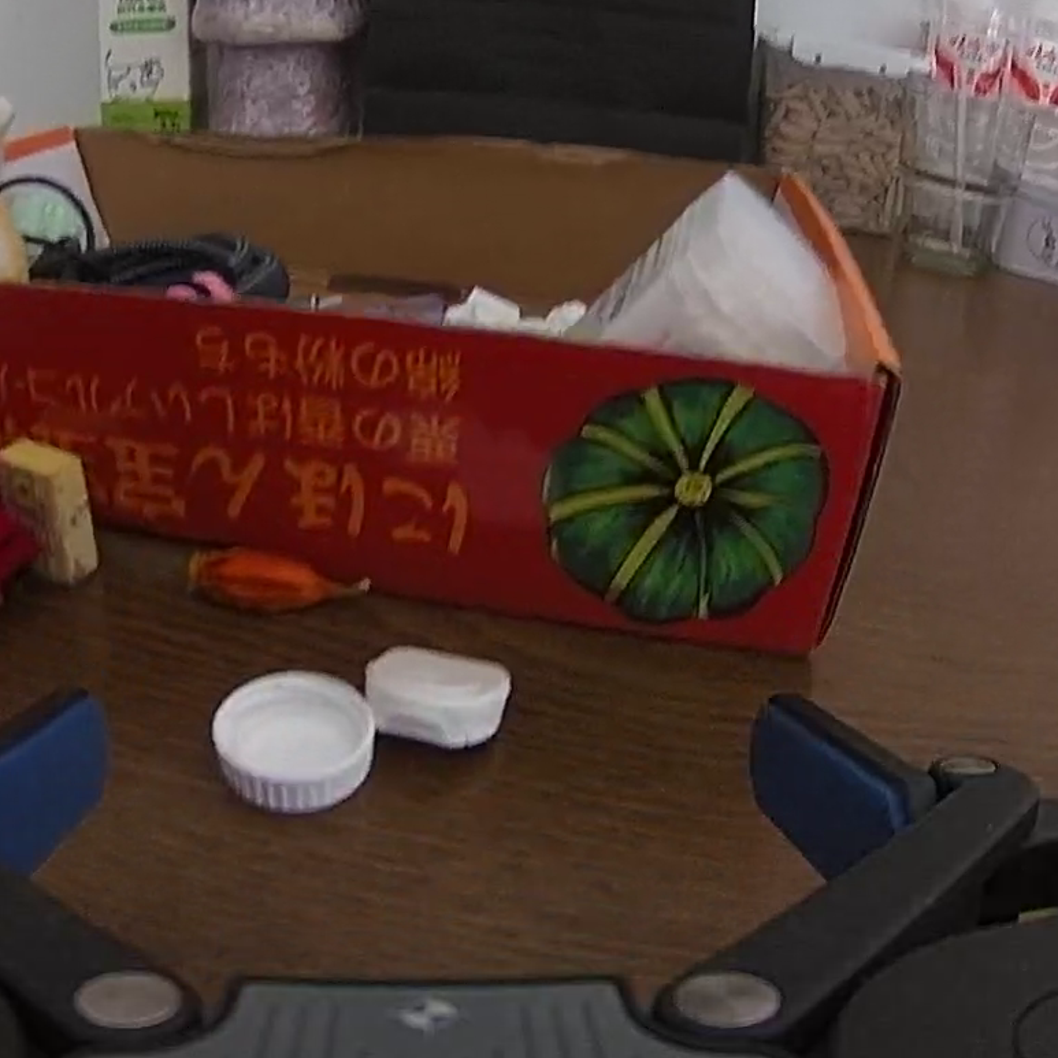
Q: distance between the red cardboard box at <486, 468> and the small white bottle cap at <296, 735>, in metres? Digits only.
Answer: 0.070
Which is nearest the camera out of the small white bottle cap at <296, 735> and the dried orange bud?
Answer: small white bottle cap
Planning a pinch grasp on the small white bottle cap at <296, 735>: how wide is it, in metres? Digits only.
Answer: 0.029
depth from camera for the yellow eraser block at <45, 482>
Measure in metres. Digits only.
Answer: 0.227
